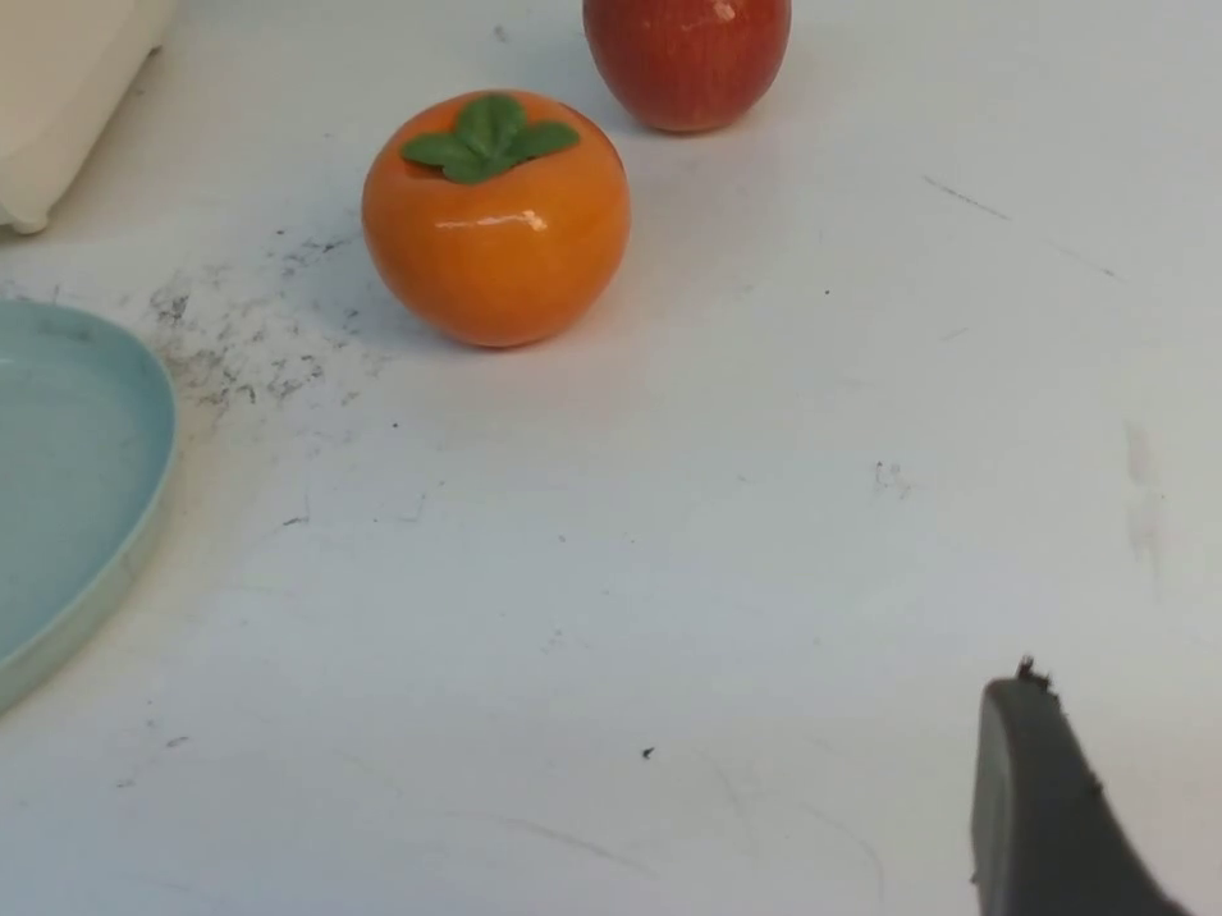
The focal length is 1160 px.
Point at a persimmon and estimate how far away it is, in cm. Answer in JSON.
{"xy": [497, 193], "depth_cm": 33.6}
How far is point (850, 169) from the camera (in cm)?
44.7
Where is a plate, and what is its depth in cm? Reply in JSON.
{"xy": [13, 398], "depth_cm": 36.5}
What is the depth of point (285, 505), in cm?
32.6
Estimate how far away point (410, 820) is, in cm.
25.1
